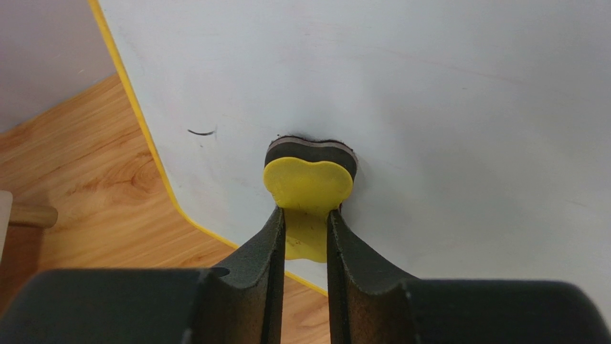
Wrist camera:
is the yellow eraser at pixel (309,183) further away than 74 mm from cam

yes

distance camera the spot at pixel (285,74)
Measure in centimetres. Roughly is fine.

12

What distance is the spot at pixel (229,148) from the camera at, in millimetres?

168

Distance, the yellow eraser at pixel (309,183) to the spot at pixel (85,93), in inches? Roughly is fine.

16

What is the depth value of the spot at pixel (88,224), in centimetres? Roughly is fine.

33

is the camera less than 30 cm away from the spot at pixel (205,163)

yes

